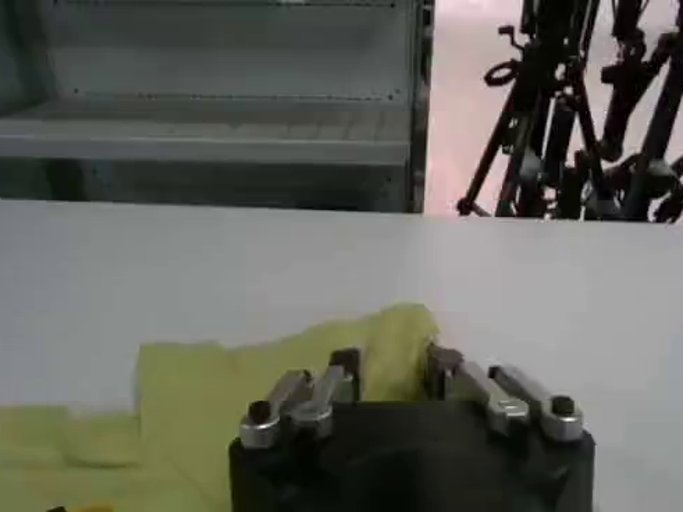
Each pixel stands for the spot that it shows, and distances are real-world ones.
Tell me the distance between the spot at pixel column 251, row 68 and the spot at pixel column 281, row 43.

87 mm.

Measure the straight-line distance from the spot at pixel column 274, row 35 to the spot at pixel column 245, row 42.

66 mm.

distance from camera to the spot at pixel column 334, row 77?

1023 mm.

